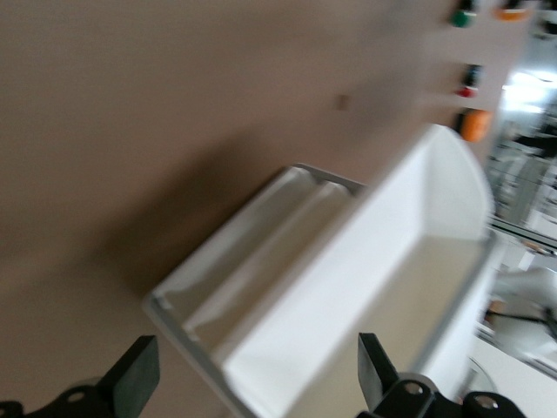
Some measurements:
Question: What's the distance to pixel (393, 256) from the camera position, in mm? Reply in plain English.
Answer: The camera sees pixel (393, 256) at a depth of 409 millimetres.

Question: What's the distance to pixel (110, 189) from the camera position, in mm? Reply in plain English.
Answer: The camera sees pixel (110, 189) at a depth of 327 millimetres.

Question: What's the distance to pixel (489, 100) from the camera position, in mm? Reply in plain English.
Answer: The camera sees pixel (489, 100) at a depth of 1158 millimetres.

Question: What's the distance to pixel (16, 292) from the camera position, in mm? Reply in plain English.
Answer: The camera sees pixel (16, 292) at a depth of 299 millimetres.

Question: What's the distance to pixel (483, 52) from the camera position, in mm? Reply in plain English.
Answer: The camera sees pixel (483, 52) at a depth of 948 millimetres.

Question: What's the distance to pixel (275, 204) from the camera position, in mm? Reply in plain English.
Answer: The camera sees pixel (275, 204) at a depth of 461 millimetres.

